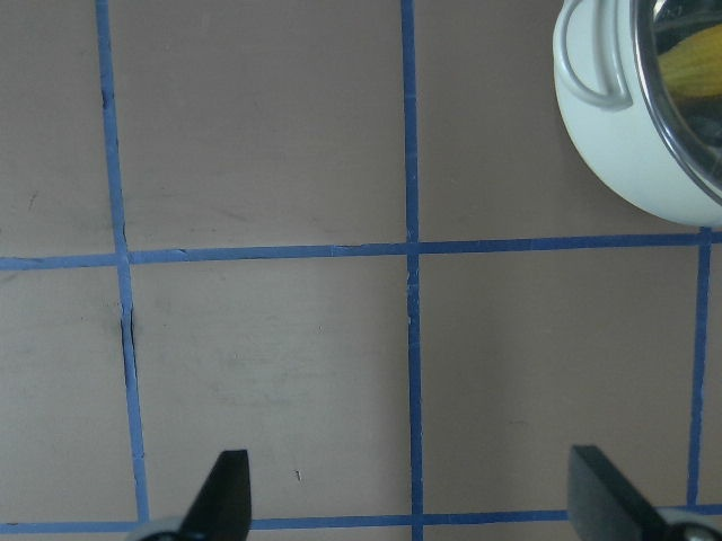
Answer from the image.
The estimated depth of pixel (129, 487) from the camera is 460 millimetres.
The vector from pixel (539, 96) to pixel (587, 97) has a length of 128 millimetres.
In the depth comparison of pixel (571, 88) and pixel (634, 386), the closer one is pixel (571, 88).
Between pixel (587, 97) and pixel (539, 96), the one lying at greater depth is pixel (539, 96).
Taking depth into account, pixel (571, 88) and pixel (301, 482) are 375 millimetres apart.
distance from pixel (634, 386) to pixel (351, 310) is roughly 249 millimetres
